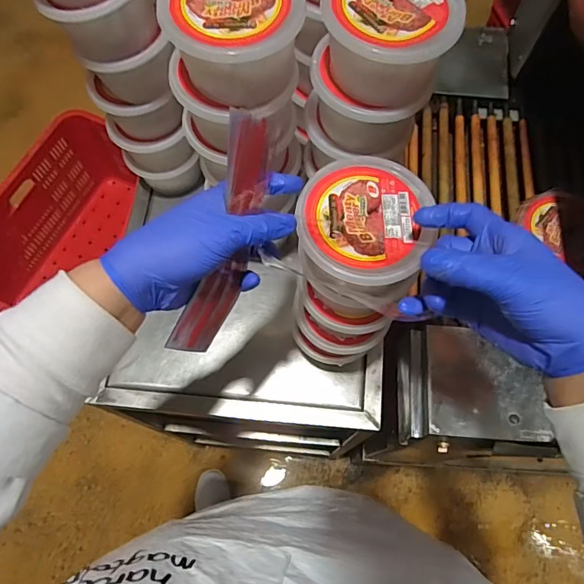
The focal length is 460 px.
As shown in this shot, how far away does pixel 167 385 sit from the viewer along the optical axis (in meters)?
0.639

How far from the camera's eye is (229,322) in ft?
2.223

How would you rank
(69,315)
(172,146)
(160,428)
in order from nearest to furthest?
(69,315)
(172,146)
(160,428)

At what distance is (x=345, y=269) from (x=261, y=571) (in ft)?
0.749

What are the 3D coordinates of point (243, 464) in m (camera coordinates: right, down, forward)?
(-0.143, 0.518, 1.346)

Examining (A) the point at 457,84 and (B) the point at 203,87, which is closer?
(B) the point at 203,87

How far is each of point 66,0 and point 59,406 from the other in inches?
16.09

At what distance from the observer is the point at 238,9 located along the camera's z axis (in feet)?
1.276

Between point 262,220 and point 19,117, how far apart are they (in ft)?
6.722

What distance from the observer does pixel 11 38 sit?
1843 mm

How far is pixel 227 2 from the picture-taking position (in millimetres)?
393

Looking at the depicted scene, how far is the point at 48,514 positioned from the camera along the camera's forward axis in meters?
1.300

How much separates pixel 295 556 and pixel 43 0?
0.564 m

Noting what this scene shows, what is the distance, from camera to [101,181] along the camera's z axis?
138.8 cm

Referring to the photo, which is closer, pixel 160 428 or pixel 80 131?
pixel 160 428

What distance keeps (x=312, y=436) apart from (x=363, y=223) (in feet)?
2.019

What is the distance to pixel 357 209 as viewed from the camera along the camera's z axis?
1.280ft

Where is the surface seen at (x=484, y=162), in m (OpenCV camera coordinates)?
(0.295, -0.196, 0.700)

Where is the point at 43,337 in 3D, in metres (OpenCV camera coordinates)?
(-0.150, 0.028, 0.282)

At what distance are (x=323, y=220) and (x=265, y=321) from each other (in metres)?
0.317

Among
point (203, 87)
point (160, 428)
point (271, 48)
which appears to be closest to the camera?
point (271, 48)

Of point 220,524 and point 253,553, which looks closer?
point 253,553

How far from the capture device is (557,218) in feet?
1.900
